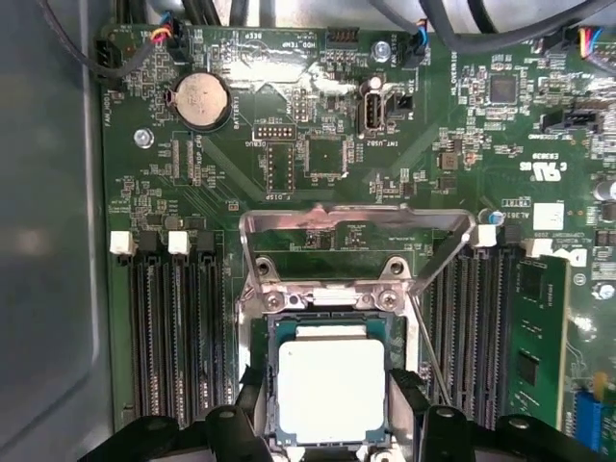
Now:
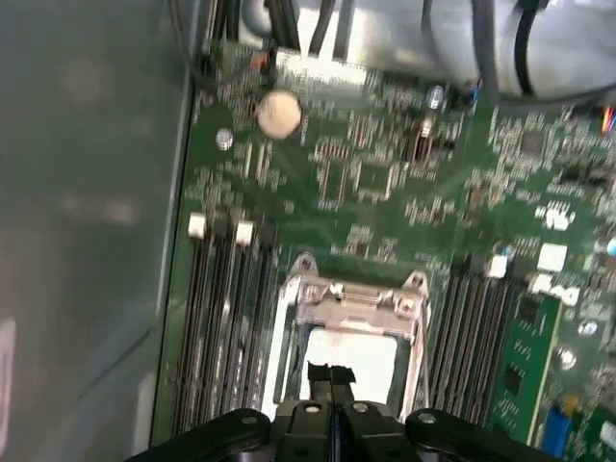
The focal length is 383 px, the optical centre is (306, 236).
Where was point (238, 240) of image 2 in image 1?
[172, 252]
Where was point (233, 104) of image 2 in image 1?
[148, 97]
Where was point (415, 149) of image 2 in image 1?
[367, 116]
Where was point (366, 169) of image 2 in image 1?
[315, 148]
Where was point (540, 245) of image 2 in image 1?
[532, 204]
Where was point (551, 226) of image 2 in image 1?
[542, 180]
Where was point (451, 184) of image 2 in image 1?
[417, 149]
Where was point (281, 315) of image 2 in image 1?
[244, 331]
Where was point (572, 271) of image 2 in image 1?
[574, 229]
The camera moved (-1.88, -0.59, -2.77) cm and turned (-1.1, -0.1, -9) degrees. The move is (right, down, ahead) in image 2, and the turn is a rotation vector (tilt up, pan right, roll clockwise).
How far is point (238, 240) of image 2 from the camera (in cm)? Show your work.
Match in image 1: (172, 252)
Lens distortion: small
With the camera's turn undone = (172, 252) rotated by (1.1, 0.1, 9) degrees = (172, 224)
Parallax in x = 172 - 238 = -66 px
Pixels from centre = 172 - 306 = -134 px
Depth = (focal length × move right - pixels from centre × move ahead) / parallax = (383 × (-1.88) - (-134) × (-2.77)) / (-66) = (-720.04 - 371.18) / (-66) = -1091.22 / (-66) = 16.5 cm
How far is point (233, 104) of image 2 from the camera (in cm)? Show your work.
Match in image 1: (148, 97)
Lens distortion: small
With the camera's turn undone = (148, 97) rotated by (1.1, 0.1, 9) degrees = (172, 66)
Parallax in x = 172 - 233 = -61 px
Pixels from centre = 172 - 306 = -134 px
Depth = (focal length × move right - pixels from centre × move ahead) / parallax = (383 × (-1.88) - (-134) × (-2.77)) / (-61) = (-720.04 - 371.18) / (-61) = -1091.22 / (-61) = 17.9 cm
